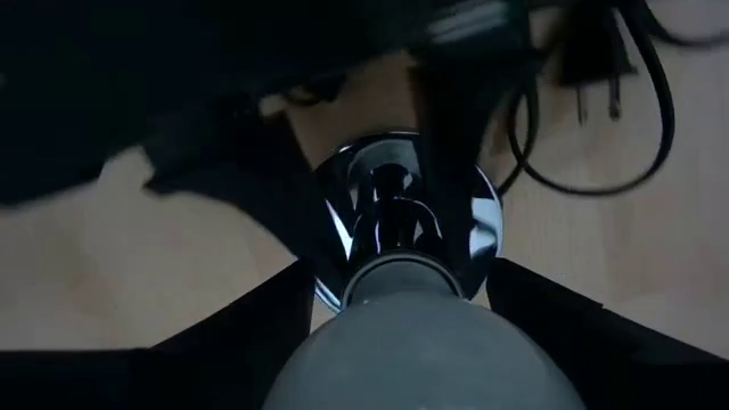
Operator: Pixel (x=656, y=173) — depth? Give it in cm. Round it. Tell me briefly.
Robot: The depth of pixel (x=656, y=173) is 19 cm.
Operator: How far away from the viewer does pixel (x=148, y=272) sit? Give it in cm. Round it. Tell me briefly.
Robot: Seen from the camera, pixel (x=148, y=272) lies at a depth of 20 cm.
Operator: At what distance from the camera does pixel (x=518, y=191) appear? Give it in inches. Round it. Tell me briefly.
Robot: Measured from the camera, pixel (x=518, y=191) is 8 in away.
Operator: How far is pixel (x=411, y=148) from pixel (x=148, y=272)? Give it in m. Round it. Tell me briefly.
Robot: The vector from pixel (x=411, y=148) to pixel (x=148, y=272) has a length of 0.16 m.
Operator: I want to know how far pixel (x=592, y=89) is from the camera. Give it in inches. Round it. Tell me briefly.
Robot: In this image, the depth of pixel (x=592, y=89) is roughly 7 in.
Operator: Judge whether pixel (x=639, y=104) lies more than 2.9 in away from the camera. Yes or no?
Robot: Yes.
